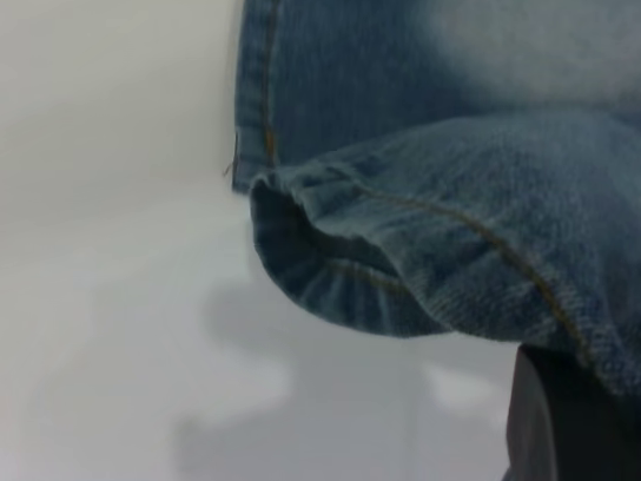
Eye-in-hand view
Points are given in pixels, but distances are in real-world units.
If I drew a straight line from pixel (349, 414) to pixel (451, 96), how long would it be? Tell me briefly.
~14 cm
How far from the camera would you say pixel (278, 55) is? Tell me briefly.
I'd say 32 cm.
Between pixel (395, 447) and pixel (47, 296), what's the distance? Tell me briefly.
That's roughly 16 cm.
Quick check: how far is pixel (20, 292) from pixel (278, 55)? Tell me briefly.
It comes to 15 cm.
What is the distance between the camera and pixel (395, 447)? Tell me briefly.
Approximately 31 cm.
